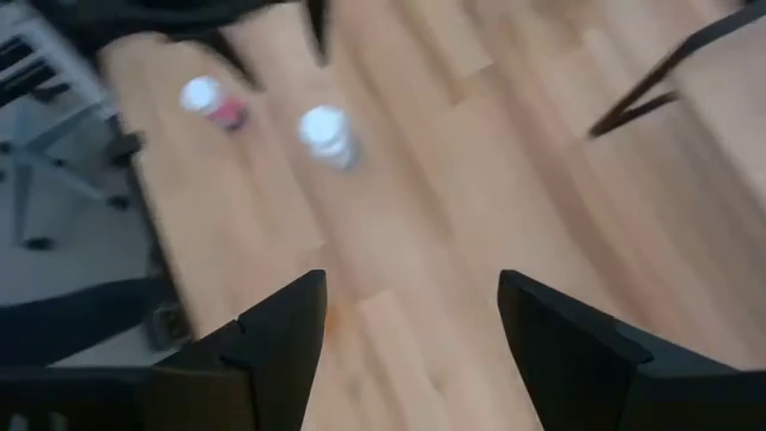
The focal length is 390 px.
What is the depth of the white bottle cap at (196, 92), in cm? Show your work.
Physical size: about 4.5 cm
Edge pixels: (181, 89), (220, 98)
Apparent size = sqrt((220 - 181)^2 + (98 - 89)^2) = 40 px
Depth = focal length * physical size / apparent size = 390 * 4.5 / 40 = 43.9 cm
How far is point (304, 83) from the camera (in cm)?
49.8
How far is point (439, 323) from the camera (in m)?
0.43
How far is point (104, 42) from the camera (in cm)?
56.1
